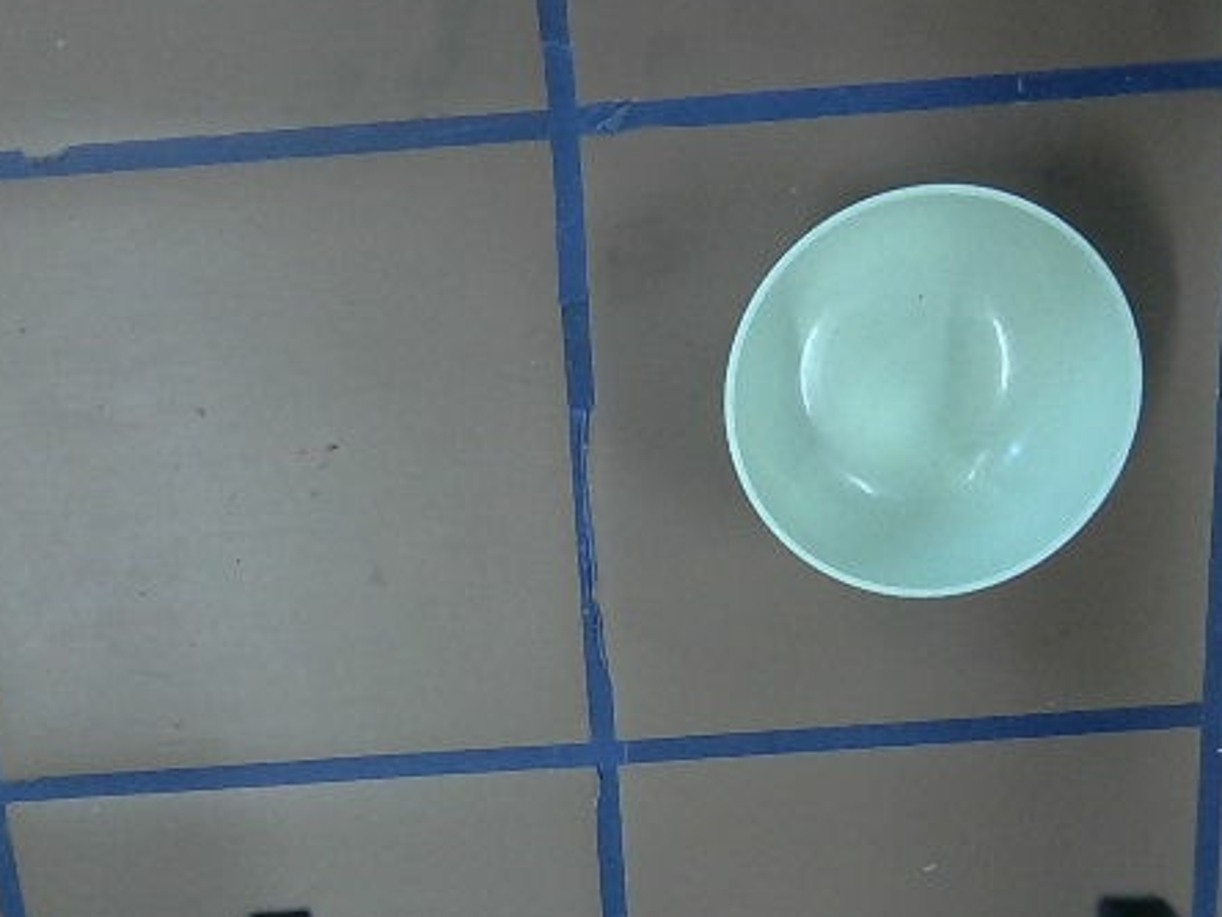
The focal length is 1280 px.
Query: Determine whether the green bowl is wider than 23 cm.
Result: No.
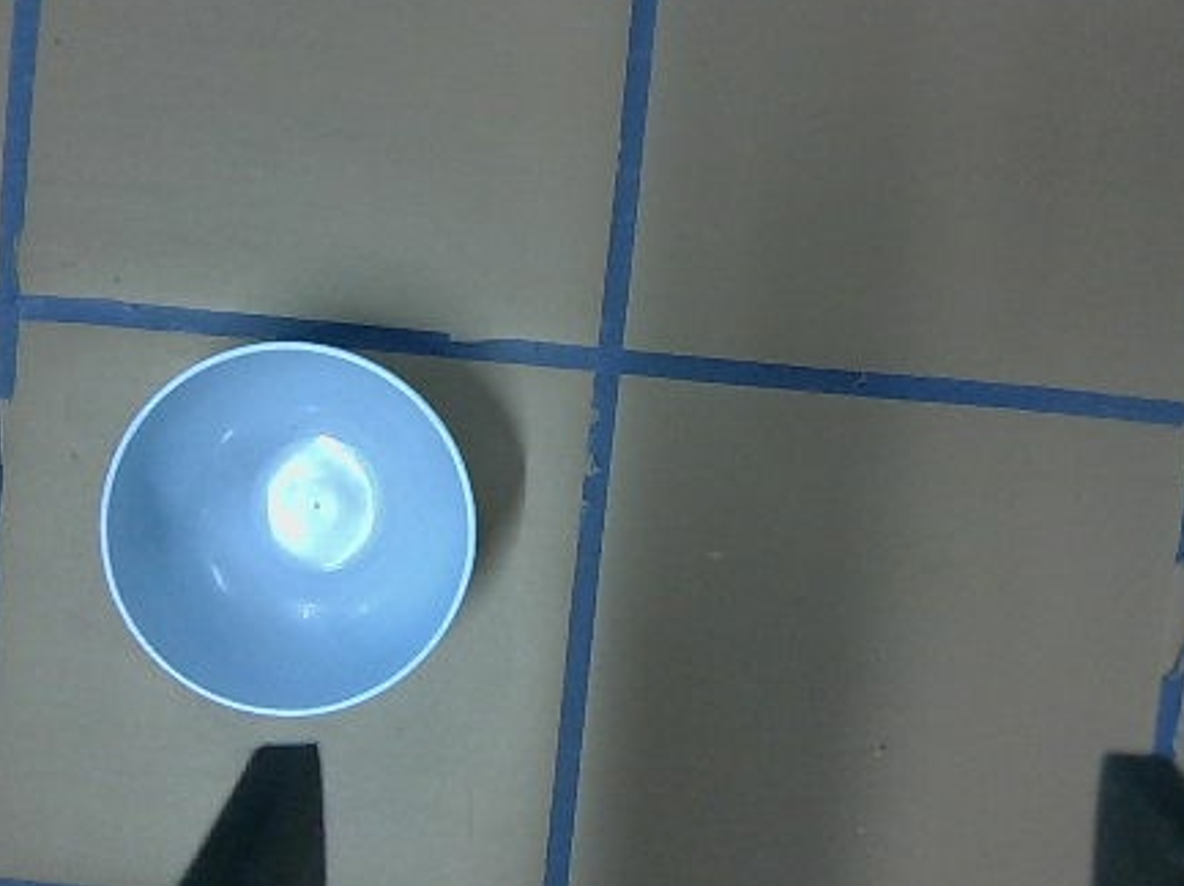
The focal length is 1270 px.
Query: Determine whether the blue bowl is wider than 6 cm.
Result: Yes.
